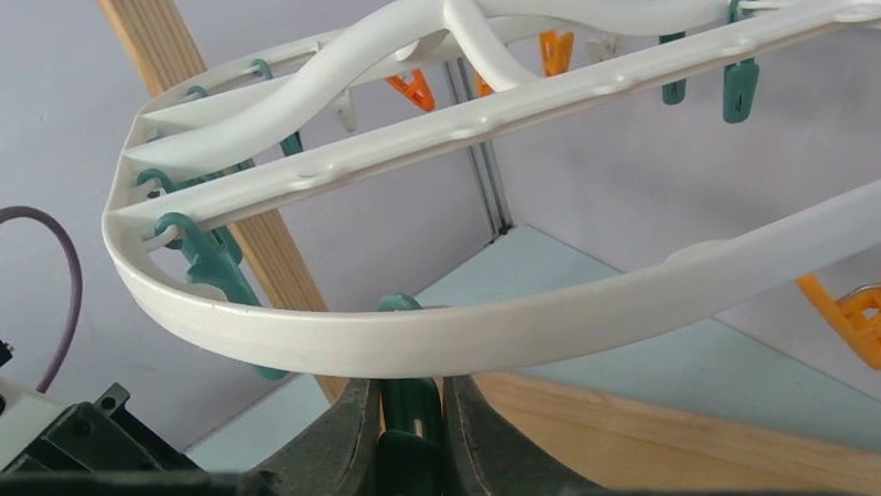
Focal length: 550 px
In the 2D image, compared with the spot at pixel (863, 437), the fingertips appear higher.
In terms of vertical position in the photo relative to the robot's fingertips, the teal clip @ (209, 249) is further up.
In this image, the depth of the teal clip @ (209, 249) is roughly 7.1 inches.
